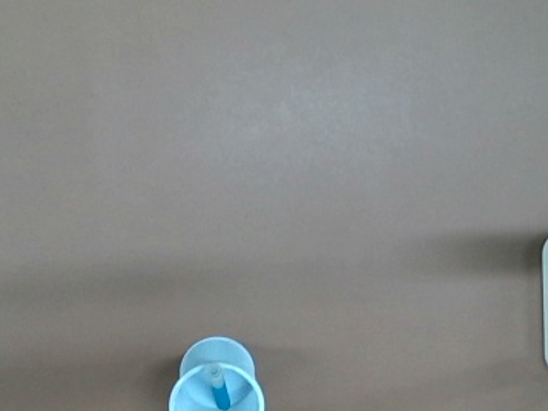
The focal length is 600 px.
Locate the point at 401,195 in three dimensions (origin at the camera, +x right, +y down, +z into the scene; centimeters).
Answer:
(13.5, -0.9, 64.7)

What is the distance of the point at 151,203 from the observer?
0.62 meters

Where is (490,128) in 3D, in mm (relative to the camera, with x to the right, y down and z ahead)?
(228, -80, 652)

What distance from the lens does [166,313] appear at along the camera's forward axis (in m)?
0.63

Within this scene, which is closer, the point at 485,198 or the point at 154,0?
the point at 154,0

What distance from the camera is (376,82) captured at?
25.17 inches

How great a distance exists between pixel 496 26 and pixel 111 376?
0.55 meters

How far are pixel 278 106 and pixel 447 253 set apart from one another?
241mm

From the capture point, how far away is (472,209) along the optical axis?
0.66 m

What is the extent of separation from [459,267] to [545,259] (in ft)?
0.30

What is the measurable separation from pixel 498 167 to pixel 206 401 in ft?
1.32

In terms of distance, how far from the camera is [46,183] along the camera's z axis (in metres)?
0.61

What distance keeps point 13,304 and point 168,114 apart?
262mm

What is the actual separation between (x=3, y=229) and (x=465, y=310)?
50.8 cm

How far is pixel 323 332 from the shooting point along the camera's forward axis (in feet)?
2.12

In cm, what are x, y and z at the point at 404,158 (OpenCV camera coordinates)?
(13.7, -4.8, 64.6)

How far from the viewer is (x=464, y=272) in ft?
2.16

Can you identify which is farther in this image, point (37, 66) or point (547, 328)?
point (547, 328)

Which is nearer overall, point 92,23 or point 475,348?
point 92,23

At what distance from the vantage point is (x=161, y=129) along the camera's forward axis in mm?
622

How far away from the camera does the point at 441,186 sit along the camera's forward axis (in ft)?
2.13
